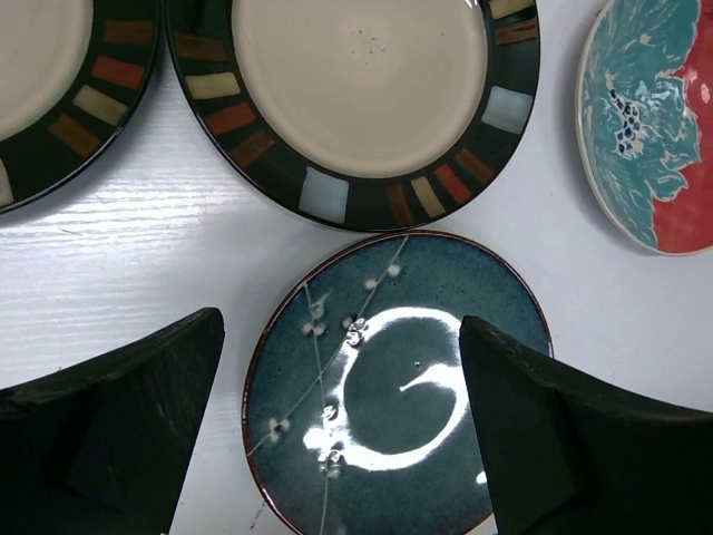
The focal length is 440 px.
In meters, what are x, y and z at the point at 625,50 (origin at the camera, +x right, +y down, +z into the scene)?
(0.196, -0.161, 0.315)

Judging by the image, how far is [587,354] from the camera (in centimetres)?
34.5

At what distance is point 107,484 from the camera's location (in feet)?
0.273

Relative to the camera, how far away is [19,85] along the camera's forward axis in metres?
0.208

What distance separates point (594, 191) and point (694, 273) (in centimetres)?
15.2

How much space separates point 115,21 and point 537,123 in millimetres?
267

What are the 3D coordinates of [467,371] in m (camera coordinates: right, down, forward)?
(0.035, 0.031, 0.137)

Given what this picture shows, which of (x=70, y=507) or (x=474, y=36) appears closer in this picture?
(x=70, y=507)

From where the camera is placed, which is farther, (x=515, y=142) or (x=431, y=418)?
(x=431, y=418)

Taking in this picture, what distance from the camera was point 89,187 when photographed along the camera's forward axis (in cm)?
23.0

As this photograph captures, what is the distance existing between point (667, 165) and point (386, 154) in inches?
9.38

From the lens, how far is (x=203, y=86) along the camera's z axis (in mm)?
222

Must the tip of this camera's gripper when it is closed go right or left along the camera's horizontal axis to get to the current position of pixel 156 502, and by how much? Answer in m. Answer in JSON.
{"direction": "left", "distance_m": 0.042}

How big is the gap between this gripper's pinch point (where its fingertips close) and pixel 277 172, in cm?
12.1

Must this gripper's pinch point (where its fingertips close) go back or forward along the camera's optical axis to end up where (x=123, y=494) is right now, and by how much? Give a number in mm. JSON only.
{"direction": "back", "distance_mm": 61}

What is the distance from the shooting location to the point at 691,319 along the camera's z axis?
1.238 feet

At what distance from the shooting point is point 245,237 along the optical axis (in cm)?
25.6

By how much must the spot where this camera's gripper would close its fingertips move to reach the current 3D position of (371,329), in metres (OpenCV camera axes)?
(0.016, 0.020, 0.129)

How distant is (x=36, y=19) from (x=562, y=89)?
0.321m

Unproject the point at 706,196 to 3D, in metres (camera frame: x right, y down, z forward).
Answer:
(0.283, -0.061, 0.350)

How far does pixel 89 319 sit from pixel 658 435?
0.849 ft

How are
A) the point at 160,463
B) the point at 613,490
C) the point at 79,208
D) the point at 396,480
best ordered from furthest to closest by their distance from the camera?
the point at 396,480
the point at 79,208
the point at 160,463
the point at 613,490

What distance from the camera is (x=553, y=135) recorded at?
31.5cm

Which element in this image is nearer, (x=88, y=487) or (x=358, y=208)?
(x=88, y=487)

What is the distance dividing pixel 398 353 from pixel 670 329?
0.838 ft

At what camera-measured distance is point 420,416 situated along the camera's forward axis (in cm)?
29.7

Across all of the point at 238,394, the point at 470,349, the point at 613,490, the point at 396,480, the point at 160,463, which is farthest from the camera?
the point at 396,480
